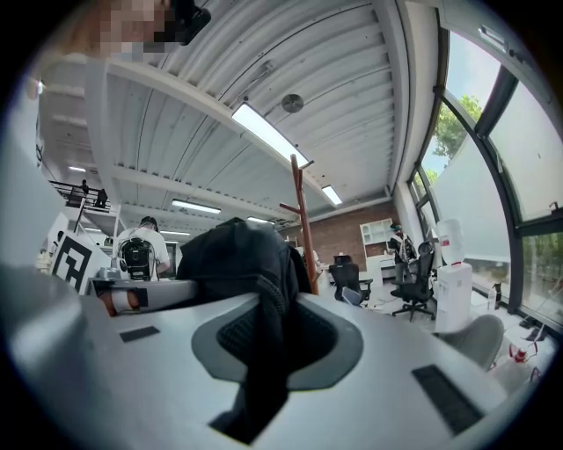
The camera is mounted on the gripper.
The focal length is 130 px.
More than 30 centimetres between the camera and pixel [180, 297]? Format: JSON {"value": false}
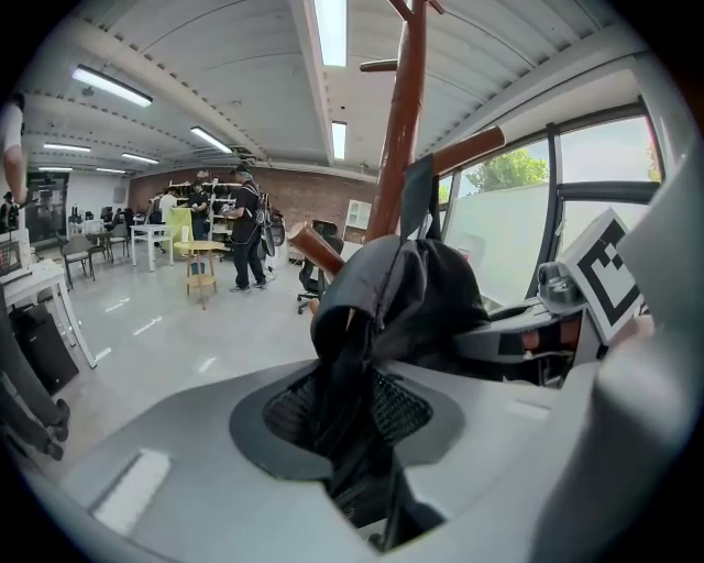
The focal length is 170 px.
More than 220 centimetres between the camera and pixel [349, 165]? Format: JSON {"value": true}
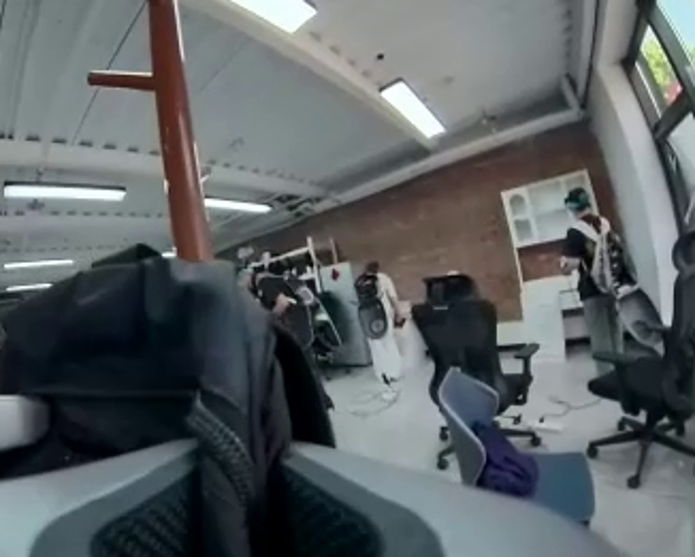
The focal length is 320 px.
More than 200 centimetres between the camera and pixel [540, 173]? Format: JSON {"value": true}
